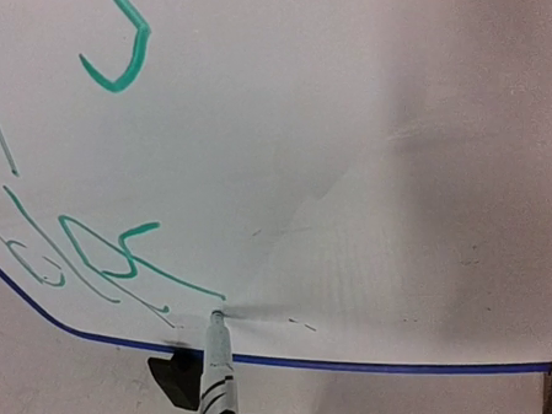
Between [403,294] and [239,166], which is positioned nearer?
[239,166]

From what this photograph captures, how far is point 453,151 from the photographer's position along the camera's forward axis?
3.04 inches

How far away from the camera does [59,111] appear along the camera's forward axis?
8.9cm

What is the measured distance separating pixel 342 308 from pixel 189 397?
0.300 ft

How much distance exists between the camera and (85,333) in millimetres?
201

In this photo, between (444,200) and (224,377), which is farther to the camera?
(224,377)

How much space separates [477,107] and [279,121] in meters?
0.037

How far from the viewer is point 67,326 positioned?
19.4 centimetres

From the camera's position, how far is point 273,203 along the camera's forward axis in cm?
9.8

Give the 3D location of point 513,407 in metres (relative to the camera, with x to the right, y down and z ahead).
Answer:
(0.096, 0.077, 0.138)

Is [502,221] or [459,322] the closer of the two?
[502,221]

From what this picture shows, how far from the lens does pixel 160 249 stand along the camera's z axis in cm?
12.1

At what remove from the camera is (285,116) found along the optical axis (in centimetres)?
8.0

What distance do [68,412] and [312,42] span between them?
236 millimetres

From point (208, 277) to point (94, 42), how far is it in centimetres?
7.7

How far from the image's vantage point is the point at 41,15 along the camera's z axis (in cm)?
7.0

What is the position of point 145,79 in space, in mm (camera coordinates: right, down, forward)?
(-25, -26, 79)
